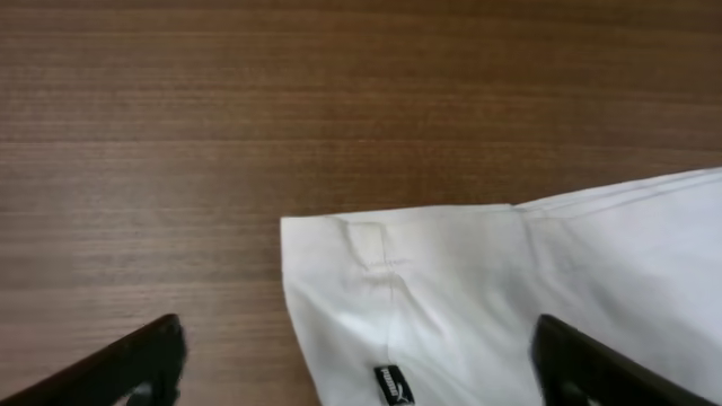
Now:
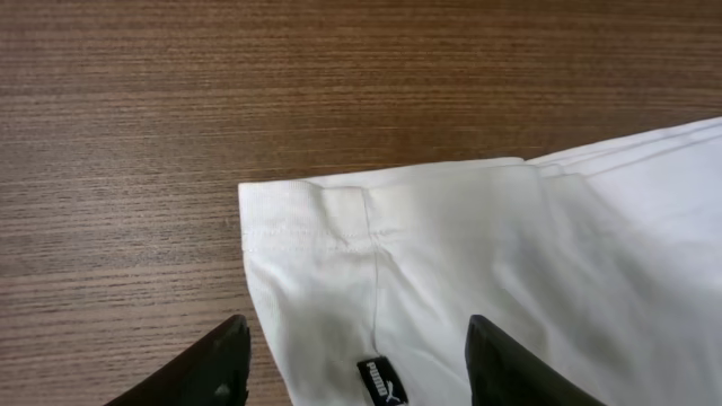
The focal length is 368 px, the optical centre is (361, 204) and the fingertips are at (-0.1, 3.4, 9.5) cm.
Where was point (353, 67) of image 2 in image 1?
[375, 124]
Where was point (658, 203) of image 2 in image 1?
[628, 243]
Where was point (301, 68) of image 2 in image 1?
[333, 124]
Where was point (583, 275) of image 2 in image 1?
[562, 301]
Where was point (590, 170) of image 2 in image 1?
[570, 214]
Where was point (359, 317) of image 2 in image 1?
[375, 330]
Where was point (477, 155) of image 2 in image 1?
[476, 199]
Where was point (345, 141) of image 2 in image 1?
[367, 185]
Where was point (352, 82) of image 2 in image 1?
[374, 137]
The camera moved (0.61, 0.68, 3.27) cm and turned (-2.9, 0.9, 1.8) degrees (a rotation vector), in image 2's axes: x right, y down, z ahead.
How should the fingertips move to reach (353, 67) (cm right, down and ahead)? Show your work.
In image 1: (375, 124)
Lens distortion: small
With the camera's turn undone = (375, 124) rotated by (2.9, -0.9, -1.8) degrees = (367, 104)
Disparity in y = 104 − 67 = 37 px
Pixels from centre = 104 − 204 = -100 px
Depth = (focal length × move down − pixels from centre × move ahead) / disparity = (368 × 0.68 − (-100) × 3.27) / 37 = (250.24 − (-327)) / 37 = 577.24 / 37 = 15.6 cm
Right of the camera = (x − centre x) × depth / focal length = (353 − 361) × 15.6 / 368 = -0.3 cm
Down from the camera = (y − centre y) × depth / focal length = (67 − 204) × 15.6 / 368 = -5.8 cm
From the fingertips = (right, down, depth) − fingertips = (-0.3, -5.8, 15.6) − (-0.1, 3.4, 9.5) = (-0.2, -9.2, 6.1) cm
Between the fingers? no
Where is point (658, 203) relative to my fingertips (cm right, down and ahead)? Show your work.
In image 1: (628, 243)
Lens distortion: small
With the camera's turn undone = (628, 243) rotated by (2.9, -0.9, -1.8) degrees = (619, 216)
Disparity in x = 619 − 658 = -39 px
Pixels from centre = 619 − 361 = 258 px
Depth = (focal length × move right − pixels from centre × move ahead) / disparity = (368 × 0.61 − 258 × 3.27) / (-39) = (224.48 − 843.66) / (-39) = -619.18 / (-39) = 15.9 cm
Right of the camera ≈ 13.0 cm
Down from the camera ≈ 0.0 cm
From the fingertips = (right, down, depth) − fingertips = (13.0, 0.0, 15.9) − (-0.1, 3.4, 9.5) = (13.1, -3.4, 6.4) cm
Between the fingers? no
